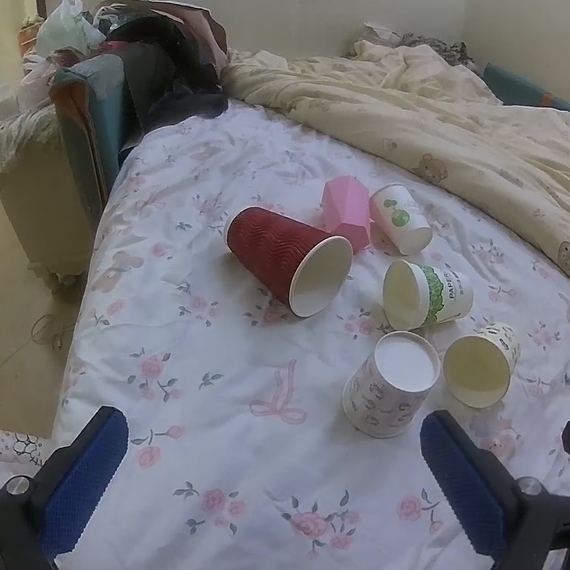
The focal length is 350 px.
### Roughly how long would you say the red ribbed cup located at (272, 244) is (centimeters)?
13.3

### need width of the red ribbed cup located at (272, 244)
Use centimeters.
7.4

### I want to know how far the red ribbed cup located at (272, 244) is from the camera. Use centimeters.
32.9

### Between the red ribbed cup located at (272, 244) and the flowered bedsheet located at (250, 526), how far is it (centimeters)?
24.6

